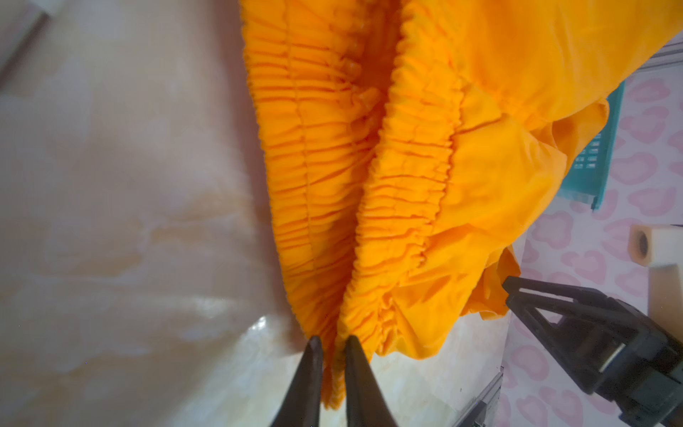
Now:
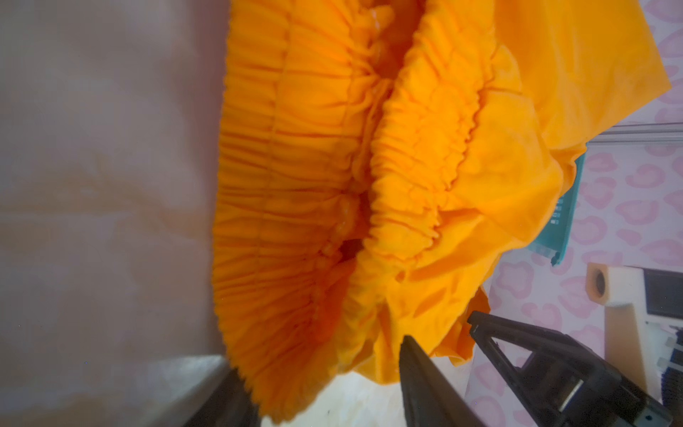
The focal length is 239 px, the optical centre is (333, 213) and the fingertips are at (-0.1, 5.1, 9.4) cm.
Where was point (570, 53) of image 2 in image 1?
[580, 4]
